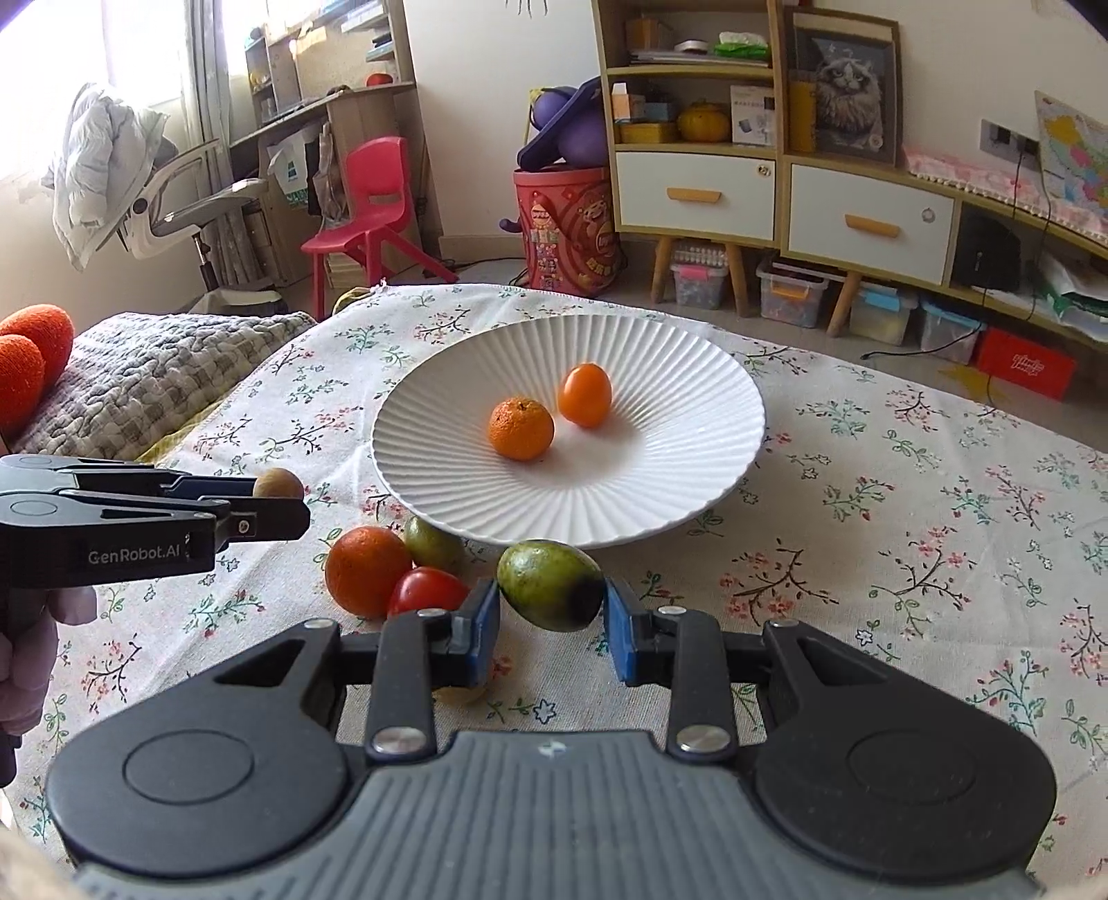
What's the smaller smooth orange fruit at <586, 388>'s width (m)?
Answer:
Approx. 0.031 metres.
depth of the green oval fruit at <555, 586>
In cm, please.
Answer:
Approx. 13.4 centimetres.
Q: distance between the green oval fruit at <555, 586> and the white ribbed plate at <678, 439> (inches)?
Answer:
Approx. 6.5 inches.
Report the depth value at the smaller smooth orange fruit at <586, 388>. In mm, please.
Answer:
Approx. 298 millimetres.
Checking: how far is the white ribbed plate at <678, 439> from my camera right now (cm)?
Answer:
Approx. 27.5 centimetres.
